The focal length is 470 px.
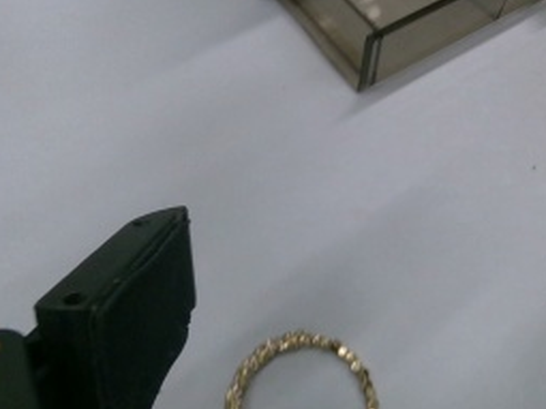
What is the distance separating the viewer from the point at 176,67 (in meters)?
0.203

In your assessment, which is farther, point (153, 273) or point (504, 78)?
point (504, 78)

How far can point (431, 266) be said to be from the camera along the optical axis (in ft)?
0.501

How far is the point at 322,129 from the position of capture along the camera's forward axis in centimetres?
18.3

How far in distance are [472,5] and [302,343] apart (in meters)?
0.148

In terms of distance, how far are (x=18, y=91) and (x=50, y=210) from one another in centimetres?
6.2

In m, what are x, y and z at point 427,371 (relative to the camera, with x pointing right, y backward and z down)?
(0.047, -0.138, 0.051)

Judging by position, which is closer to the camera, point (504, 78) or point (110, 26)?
point (504, 78)

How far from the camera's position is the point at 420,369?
138 mm

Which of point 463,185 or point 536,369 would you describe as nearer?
point 536,369

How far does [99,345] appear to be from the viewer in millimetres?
66

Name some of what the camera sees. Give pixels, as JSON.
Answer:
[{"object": "gold ring", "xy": [302, 399]}]

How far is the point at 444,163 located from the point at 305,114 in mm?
58

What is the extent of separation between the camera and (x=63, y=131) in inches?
7.54

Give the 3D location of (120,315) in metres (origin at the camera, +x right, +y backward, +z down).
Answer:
(-0.022, -0.071, 0.016)

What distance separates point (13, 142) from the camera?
19.1 centimetres

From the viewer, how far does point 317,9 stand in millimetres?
195

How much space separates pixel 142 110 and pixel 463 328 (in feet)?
0.479
